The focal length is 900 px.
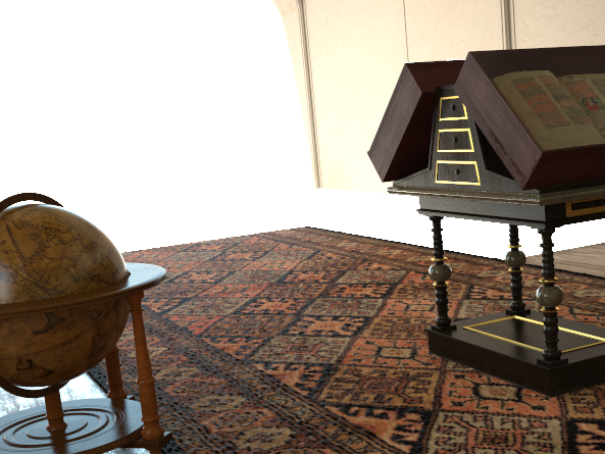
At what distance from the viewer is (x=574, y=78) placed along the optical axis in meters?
5.01

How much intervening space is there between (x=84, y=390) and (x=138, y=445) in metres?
1.90

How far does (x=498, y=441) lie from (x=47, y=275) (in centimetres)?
230

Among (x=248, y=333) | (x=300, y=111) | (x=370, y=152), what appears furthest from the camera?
(x=300, y=111)

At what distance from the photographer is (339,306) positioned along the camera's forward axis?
8009 millimetres

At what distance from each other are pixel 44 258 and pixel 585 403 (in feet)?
9.52

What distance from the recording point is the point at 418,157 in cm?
596

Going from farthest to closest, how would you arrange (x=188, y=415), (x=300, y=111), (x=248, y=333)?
(x=300, y=111) > (x=248, y=333) > (x=188, y=415)

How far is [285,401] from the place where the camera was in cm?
541

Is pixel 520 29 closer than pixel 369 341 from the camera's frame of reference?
No

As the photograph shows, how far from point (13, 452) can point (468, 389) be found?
253 centimetres

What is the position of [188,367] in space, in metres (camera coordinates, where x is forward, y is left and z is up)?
(6.44, 0.81, -1.00)

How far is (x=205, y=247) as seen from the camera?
12.9 metres

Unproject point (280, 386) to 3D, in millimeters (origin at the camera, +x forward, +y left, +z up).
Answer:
(5749, 143, -1015)

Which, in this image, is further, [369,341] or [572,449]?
[369,341]

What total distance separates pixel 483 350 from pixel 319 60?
1626 cm

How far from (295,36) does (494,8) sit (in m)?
8.03

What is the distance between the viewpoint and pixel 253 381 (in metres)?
5.95

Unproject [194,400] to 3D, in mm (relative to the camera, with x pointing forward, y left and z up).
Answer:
(5644, 671, -1079)

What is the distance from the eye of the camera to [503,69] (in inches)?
193

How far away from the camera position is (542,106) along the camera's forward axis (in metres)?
4.75

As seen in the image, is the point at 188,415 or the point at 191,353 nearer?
the point at 188,415

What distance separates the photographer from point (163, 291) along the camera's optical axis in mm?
9657
